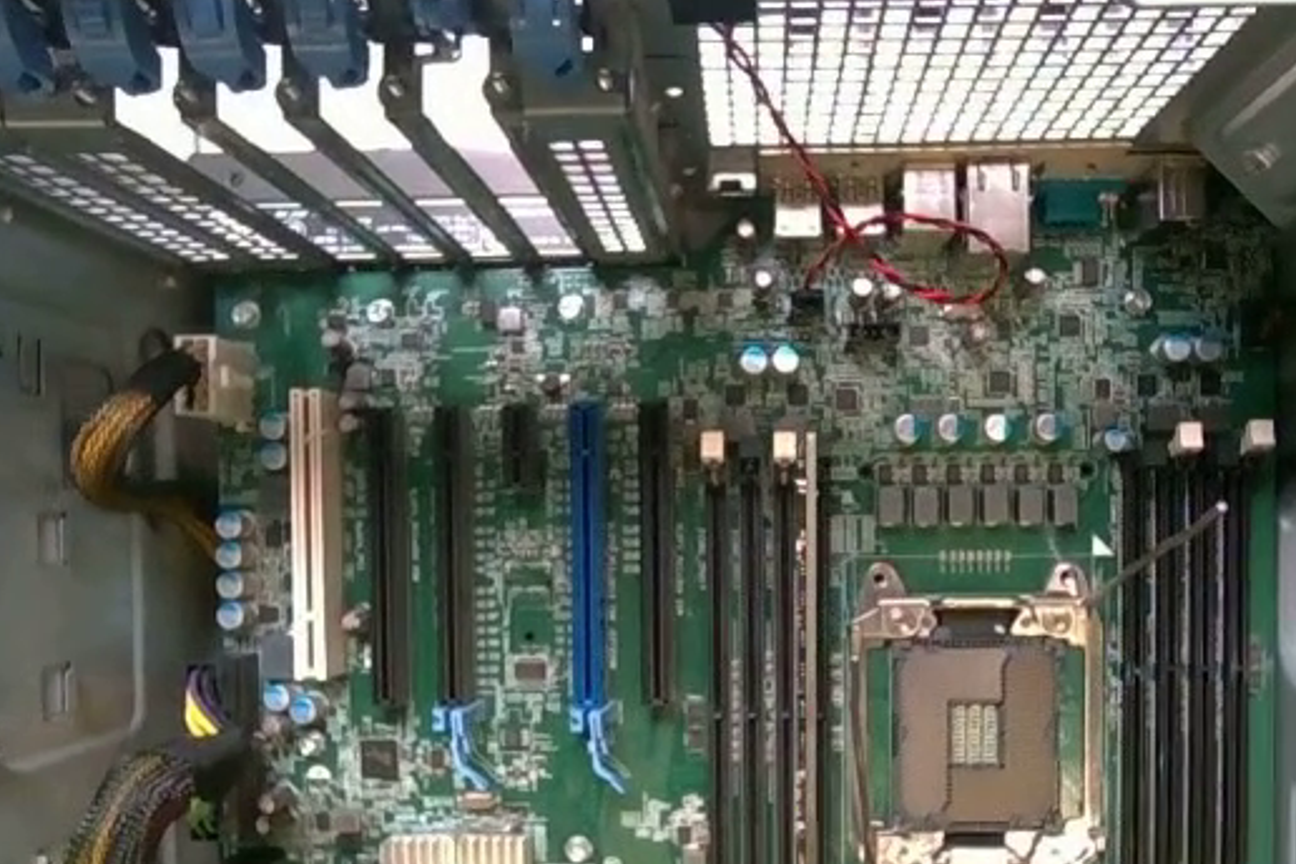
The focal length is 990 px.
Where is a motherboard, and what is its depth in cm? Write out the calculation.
Pixel: (659, 596)
Endpoints: (266, 689), (1271, 632)
Span in pixels = sqrt((1271 - 266)^2 + (689 - 632)^2) = 1007 px
Real span: about 30.4 cm
Depth = focal length * real span / span in pixels = 990 * 30.4 / 1007 = 29.9 cm
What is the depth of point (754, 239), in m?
0.297
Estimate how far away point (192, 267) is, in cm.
29.3
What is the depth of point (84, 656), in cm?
25.4
